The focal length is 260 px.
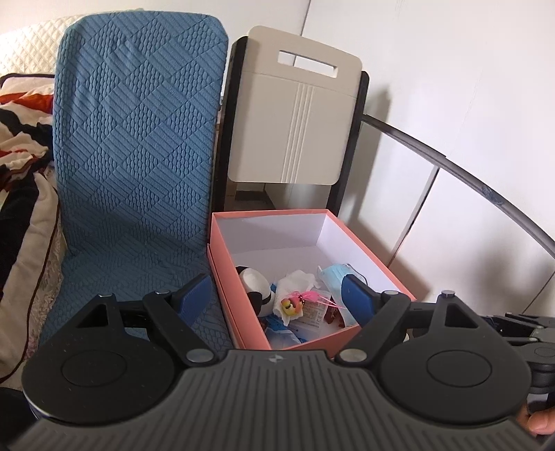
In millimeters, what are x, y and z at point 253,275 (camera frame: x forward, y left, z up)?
(403, 38, -92)

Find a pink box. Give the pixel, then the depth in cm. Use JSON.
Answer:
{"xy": [229, 288], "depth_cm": 43.0}

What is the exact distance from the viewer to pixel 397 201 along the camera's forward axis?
628mm

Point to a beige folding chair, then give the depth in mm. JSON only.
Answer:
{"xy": [295, 118], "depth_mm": 540}

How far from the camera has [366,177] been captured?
0.754 metres

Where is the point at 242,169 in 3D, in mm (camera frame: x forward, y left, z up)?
(548, 74, 103)

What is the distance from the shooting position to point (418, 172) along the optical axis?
55.4 cm

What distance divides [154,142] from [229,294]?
12.69 inches

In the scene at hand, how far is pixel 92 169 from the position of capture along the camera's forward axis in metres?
0.424

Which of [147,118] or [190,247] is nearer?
[147,118]

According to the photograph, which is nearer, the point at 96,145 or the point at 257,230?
the point at 96,145

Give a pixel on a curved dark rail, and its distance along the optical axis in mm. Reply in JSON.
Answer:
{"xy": [468, 184], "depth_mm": 436}

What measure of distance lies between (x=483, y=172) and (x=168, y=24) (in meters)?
0.677

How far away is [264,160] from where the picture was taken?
559mm

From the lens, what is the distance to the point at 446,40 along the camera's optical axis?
42.2 cm

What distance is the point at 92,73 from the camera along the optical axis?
33.7 cm

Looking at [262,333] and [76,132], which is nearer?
[262,333]

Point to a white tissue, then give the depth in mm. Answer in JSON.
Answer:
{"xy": [298, 278], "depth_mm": 520}

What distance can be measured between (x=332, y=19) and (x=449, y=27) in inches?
25.95

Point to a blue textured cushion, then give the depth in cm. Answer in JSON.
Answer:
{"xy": [139, 146], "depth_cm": 44.5}

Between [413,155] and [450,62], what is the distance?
269 millimetres

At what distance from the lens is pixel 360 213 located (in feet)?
2.557

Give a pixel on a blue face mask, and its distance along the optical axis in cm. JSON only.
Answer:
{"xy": [335, 276], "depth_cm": 54.5}
